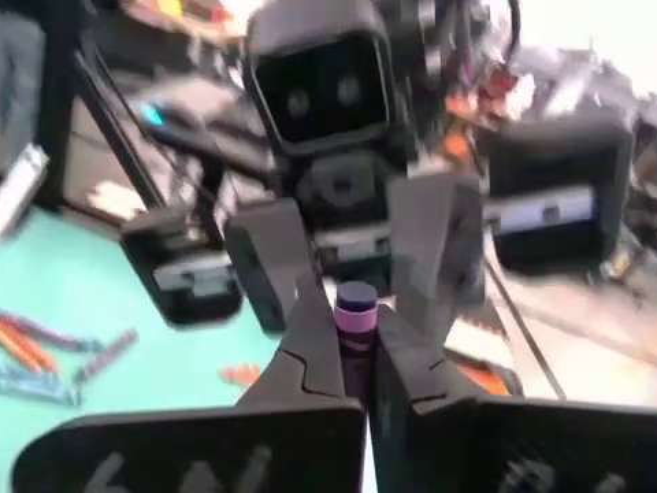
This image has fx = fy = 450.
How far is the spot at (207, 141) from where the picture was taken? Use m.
0.995 meters.
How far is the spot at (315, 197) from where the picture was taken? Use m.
0.181 meters.
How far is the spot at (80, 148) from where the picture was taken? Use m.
0.596 meters.
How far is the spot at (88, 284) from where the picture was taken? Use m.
0.531 meters.
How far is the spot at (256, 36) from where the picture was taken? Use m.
0.152 meters.
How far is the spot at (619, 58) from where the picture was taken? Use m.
3.599 meters.
